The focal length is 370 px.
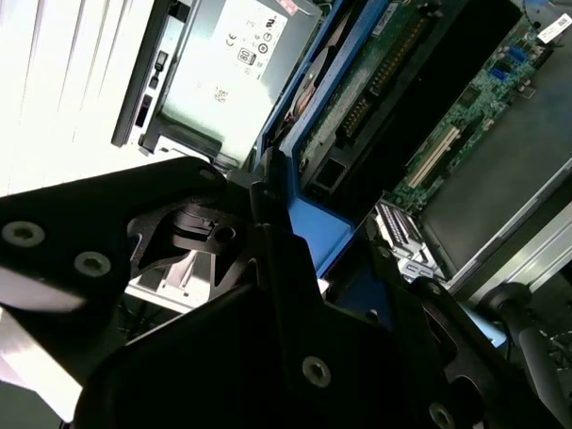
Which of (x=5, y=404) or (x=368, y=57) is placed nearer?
(x=368, y=57)

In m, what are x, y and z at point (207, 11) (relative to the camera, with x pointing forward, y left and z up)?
(0.253, 0.053, 0.138)

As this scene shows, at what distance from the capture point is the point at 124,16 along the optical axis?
1.304ft

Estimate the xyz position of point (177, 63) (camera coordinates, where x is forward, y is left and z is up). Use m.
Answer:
(0.269, 0.079, 0.109)

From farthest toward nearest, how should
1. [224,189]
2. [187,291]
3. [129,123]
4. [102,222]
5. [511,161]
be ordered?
[187,291] → [511,161] → [129,123] → [224,189] → [102,222]

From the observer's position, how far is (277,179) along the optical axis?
0.451 ft

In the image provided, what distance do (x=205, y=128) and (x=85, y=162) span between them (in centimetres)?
27.2

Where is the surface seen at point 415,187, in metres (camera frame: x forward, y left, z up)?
(0.470, -0.162, 0.034)

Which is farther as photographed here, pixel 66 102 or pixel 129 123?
pixel 66 102

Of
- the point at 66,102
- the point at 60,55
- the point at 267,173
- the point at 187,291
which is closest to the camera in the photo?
the point at 267,173

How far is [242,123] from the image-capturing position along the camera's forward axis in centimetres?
29.5

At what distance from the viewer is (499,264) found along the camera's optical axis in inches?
13.73

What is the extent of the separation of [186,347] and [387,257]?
0.080m

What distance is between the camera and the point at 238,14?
254 mm

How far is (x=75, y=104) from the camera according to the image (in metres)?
0.443

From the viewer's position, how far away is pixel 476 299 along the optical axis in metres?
0.610

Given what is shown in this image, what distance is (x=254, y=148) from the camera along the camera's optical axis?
1.013ft

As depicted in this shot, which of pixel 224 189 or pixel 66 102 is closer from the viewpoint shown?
pixel 224 189

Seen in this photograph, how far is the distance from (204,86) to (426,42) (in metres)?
0.203

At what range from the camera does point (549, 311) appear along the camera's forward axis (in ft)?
5.684

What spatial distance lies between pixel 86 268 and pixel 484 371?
0.326 ft

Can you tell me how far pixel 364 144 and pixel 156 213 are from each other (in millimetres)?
70

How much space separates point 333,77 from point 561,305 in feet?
6.748
